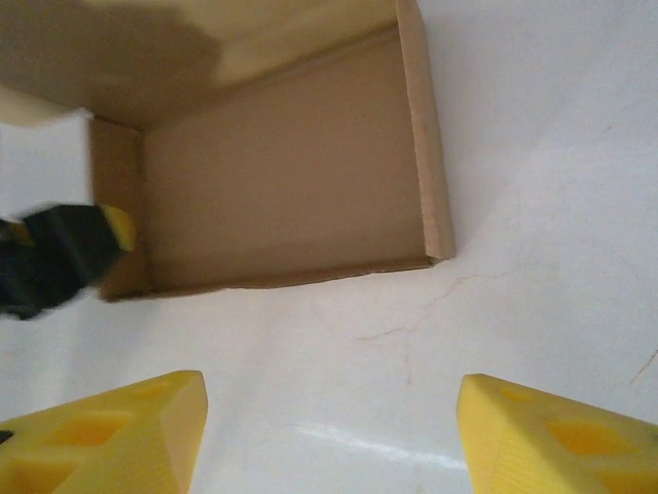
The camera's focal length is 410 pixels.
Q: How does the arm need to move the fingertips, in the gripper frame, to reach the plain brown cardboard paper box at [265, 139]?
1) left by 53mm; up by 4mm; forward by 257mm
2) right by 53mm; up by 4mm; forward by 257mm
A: 1) left by 53mm; up by 4mm; forward by 257mm
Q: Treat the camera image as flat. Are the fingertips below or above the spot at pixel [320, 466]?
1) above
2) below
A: 1) above
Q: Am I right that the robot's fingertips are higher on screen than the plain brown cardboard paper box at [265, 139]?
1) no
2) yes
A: 1) no
